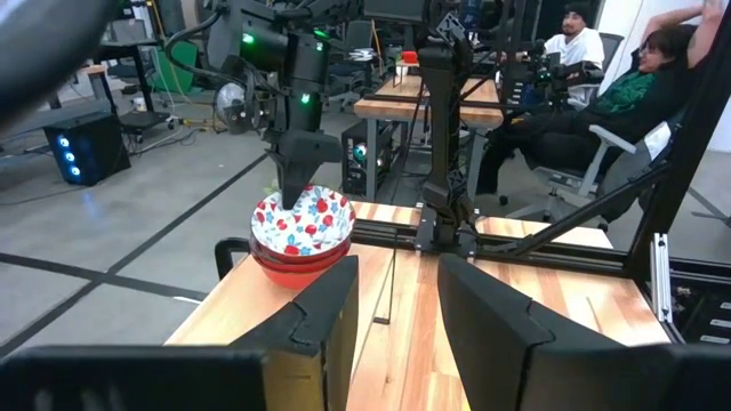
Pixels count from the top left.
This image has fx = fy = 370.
Point to any table, then give the depth in m.
=> 486,115, 1.79 m
Has the spot at pixel 627,106 got more than 4 m of space between it and the camera?
=> No
